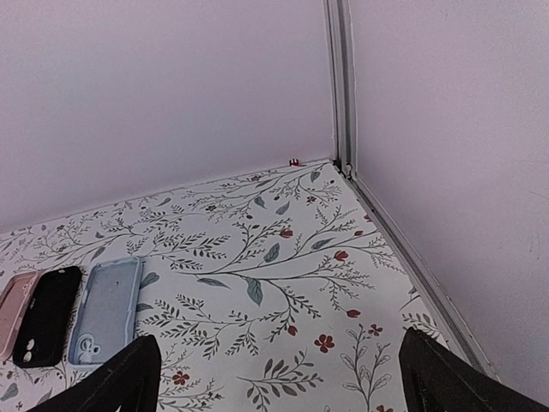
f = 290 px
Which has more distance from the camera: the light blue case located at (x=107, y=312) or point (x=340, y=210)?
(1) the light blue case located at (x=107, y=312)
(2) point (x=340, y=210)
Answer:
2
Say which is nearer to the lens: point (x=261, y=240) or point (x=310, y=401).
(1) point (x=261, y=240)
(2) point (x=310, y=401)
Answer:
2
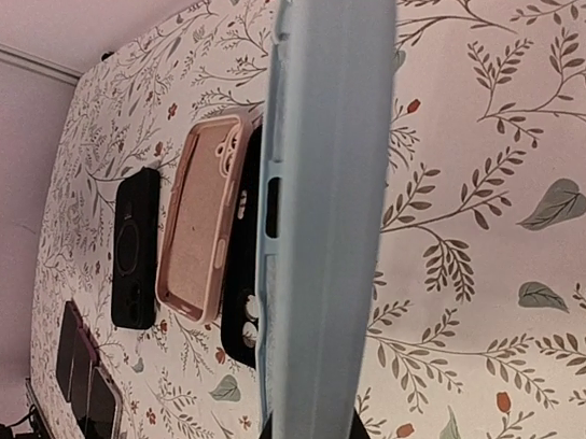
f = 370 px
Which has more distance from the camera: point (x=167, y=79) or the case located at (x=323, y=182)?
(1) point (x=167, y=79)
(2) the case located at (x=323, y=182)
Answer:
1
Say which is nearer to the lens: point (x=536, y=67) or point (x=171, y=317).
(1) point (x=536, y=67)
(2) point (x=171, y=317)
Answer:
1
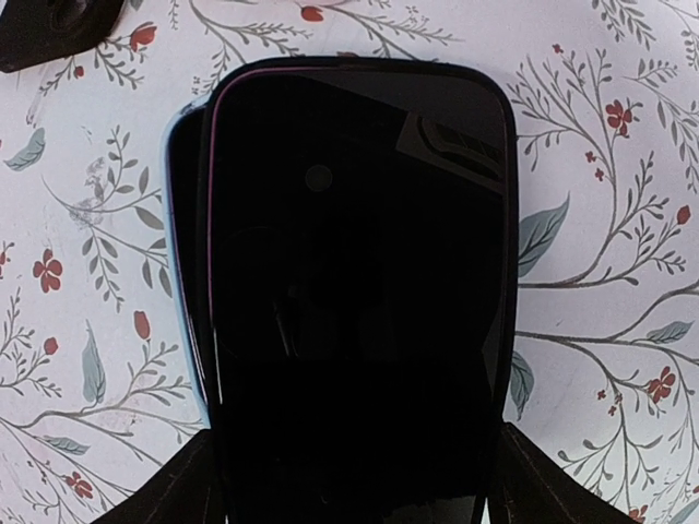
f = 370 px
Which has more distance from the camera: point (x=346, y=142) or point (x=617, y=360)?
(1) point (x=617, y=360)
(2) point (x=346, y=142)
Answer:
1
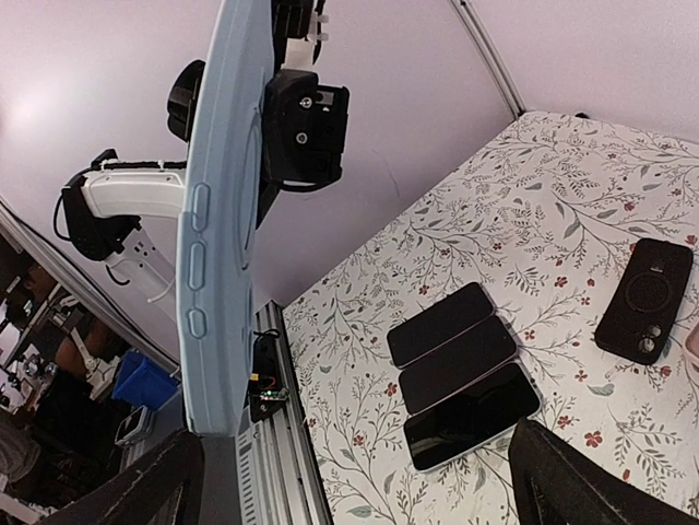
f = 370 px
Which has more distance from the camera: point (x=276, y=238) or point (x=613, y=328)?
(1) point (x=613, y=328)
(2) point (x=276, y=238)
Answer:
2
